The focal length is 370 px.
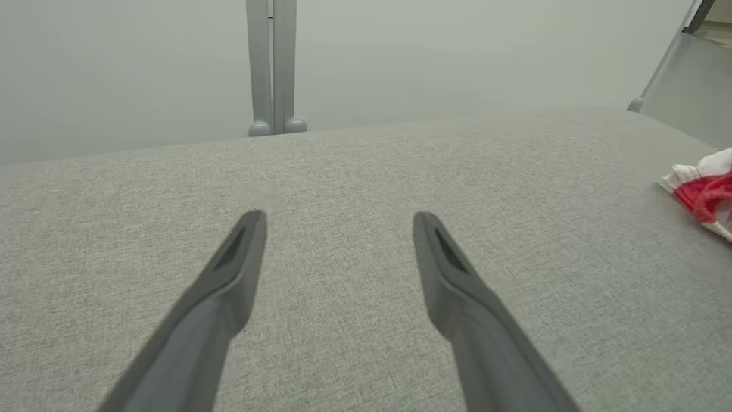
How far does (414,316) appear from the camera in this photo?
0.209 meters

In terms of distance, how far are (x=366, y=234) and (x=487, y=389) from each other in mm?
190

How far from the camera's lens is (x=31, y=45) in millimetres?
440

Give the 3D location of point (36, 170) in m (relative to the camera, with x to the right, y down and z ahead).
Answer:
(-0.271, -0.029, 0.274)

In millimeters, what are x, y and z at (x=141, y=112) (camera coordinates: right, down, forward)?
(-357, -150, 552)

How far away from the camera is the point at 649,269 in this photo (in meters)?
0.273

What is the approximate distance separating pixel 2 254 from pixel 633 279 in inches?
15.84

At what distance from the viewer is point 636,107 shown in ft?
3.470

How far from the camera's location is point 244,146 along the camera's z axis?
1.124 feet

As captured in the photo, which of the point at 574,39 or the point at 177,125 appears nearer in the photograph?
the point at 177,125

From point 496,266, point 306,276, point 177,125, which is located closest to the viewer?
point 306,276

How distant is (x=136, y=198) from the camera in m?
0.255

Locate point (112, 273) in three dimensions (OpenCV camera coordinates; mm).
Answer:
(-146, 39, 199)

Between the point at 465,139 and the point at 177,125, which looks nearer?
the point at 465,139

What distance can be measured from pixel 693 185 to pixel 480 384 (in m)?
0.394

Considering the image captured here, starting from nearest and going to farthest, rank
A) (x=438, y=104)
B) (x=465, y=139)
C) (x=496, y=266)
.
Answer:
(x=496, y=266) → (x=465, y=139) → (x=438, y=104)

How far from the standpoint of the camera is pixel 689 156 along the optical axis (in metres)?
0.455

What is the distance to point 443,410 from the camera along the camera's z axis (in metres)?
0.173

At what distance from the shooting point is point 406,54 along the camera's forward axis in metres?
0.688

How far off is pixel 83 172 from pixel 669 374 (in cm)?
41.8

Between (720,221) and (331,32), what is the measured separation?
54.0 centimetres

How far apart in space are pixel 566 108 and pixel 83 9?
68.5 centimetres
